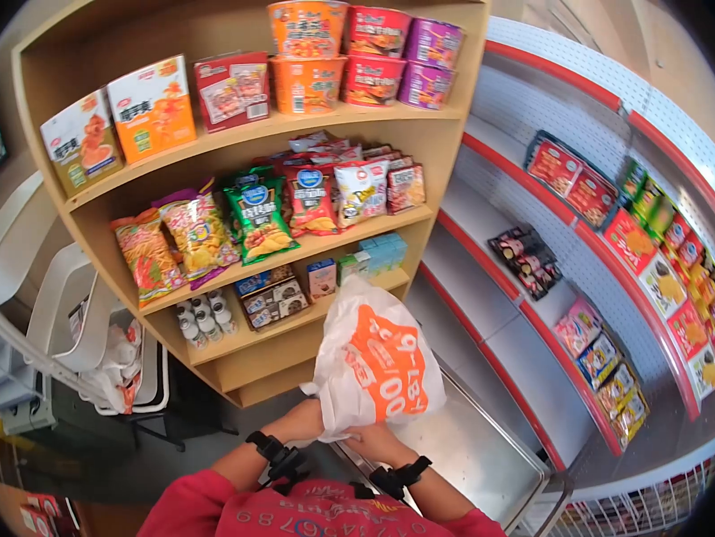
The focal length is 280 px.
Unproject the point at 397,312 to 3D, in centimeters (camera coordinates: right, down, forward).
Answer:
(7.7, 8.4, 52.2)

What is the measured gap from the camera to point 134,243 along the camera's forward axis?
43.9cm

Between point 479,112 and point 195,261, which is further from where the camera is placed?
point 479,112

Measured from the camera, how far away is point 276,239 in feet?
1.91

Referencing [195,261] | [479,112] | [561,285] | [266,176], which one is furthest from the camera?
[479,112]

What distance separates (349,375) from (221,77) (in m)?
0.50

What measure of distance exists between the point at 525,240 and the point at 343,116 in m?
0.78

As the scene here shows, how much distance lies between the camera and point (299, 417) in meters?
0.38

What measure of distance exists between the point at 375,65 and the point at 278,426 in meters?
0.63

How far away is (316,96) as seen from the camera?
39.0 cm

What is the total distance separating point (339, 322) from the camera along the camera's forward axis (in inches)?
20.52

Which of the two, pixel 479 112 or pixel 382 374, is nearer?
pixel 382 374

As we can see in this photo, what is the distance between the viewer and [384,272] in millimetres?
1024

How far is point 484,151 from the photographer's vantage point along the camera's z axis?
0.70 metres

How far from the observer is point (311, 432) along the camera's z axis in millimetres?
377

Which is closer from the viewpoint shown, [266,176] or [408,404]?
[408,404]

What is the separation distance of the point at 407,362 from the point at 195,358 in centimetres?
67.6

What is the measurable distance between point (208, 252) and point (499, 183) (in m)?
1.10

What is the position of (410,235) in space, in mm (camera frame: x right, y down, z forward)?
(181, -114, 922)

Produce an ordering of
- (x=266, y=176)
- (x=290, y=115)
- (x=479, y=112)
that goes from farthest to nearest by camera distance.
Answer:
(x=479, y=112) → (x=266, y=176) → (x=290, y=115)

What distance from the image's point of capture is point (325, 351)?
0.49 metres

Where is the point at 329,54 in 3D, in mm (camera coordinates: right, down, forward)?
(-40, -344, 342)

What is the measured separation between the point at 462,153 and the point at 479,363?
1075 mm
